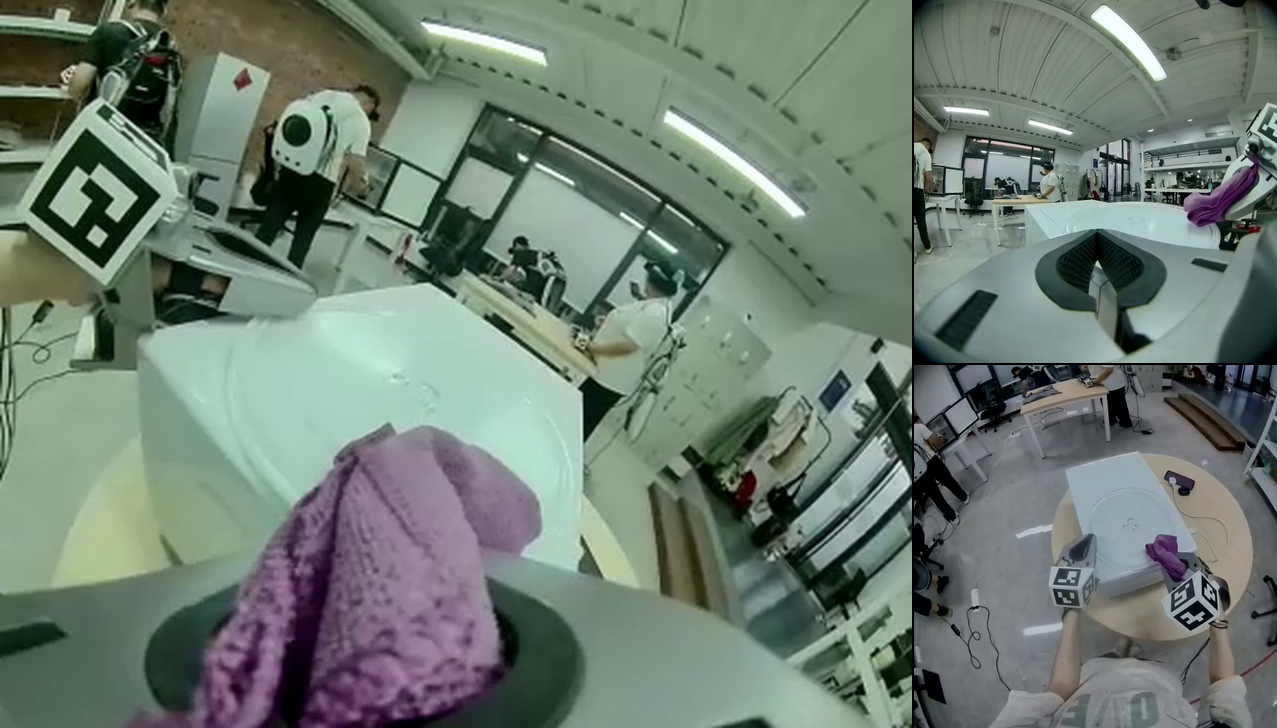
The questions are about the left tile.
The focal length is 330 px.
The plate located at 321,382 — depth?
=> Close to 20.8 cm.
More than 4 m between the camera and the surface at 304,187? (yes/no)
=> No
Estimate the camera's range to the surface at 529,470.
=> Its depth is about 27.6 cm.
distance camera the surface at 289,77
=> 255.3 cm, roughly.
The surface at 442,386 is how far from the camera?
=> About 29.8 cm.
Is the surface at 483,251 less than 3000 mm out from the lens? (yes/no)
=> No
